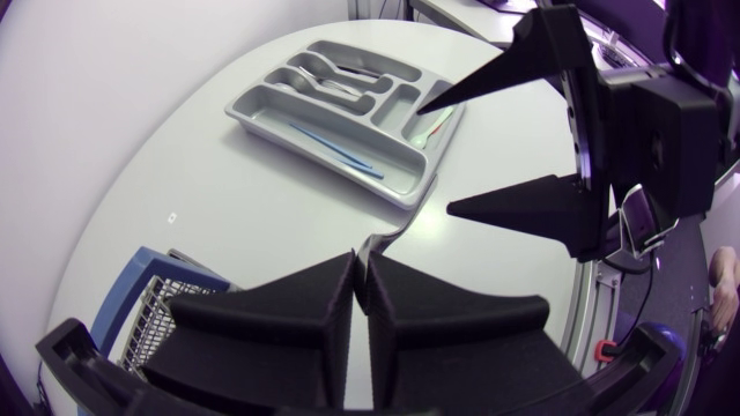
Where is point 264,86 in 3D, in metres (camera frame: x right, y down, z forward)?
(-0.173, -0.187, 0.432)

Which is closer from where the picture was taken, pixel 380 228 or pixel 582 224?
pixel 582 224

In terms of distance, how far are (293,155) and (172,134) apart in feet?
1.049

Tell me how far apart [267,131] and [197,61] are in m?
0.405

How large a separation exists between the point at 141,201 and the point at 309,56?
452mm

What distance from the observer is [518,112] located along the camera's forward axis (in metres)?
0.457

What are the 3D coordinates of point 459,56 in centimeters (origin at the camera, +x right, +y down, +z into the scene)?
(25.8, -34.0, 57.6)

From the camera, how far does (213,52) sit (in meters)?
0.560

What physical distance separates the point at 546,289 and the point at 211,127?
0.647m

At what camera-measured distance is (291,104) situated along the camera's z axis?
0.432 metres

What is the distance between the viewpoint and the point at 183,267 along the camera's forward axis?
0.135m

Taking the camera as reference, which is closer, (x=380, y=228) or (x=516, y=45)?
(x=516, y=45)

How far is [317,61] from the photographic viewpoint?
0.496 metres

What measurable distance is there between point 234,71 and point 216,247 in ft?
1.591

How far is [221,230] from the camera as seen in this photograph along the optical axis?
0.343 meters

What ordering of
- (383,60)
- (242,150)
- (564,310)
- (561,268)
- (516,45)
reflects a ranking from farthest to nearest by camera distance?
(383,60) > (242,150) > (561,268) > (564,310) > (516,45)

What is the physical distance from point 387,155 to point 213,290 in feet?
0.990

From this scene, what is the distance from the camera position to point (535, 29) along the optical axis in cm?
8.6

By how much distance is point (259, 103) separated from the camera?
18.13 inches

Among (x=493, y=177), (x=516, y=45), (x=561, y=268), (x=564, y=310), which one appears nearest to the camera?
(x=516, y=45)

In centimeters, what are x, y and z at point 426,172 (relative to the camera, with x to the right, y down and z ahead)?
(9.0, -2.1, 34.3)

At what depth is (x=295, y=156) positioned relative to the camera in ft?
1.345

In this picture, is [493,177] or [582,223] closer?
[582,223]
